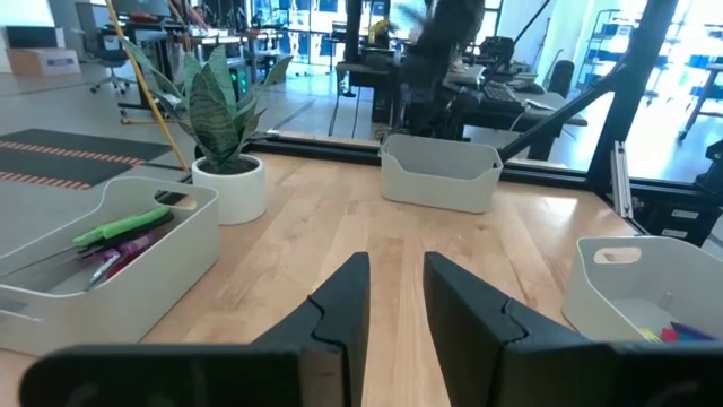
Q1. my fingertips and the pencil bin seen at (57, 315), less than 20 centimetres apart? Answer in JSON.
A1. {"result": false}

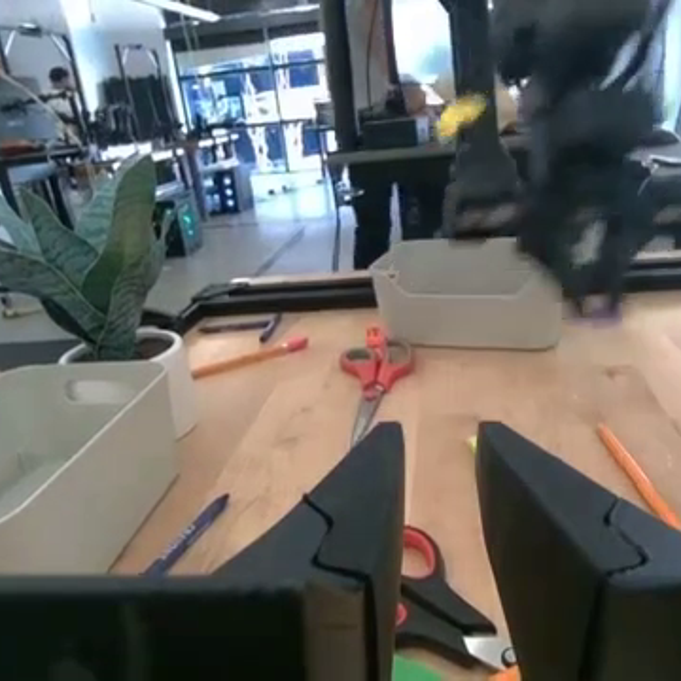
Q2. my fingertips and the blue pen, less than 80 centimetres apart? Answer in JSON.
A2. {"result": true}

